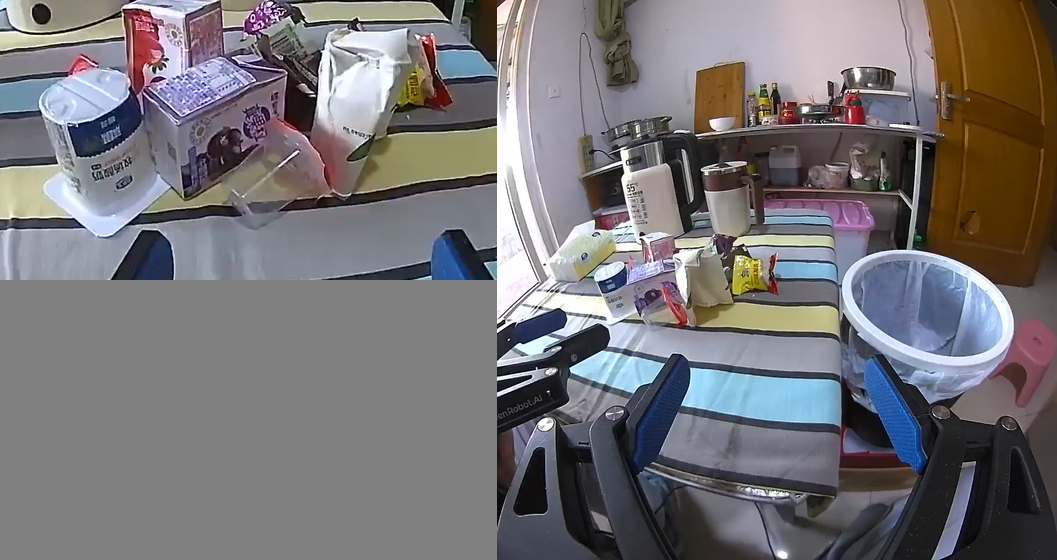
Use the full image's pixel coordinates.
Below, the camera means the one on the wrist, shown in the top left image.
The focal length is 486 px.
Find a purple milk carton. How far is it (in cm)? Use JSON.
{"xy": [213, 123], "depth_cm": 23.5}
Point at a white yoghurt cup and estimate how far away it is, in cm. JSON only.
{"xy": [99, 135], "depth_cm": 20.9}
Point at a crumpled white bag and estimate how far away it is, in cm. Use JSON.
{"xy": [359, 103], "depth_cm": 22.2}
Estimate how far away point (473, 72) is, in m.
0.366
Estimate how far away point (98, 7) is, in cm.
41.8
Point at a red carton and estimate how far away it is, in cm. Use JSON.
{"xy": [170, 36], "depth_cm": 26.6}
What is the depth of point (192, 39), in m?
0.262
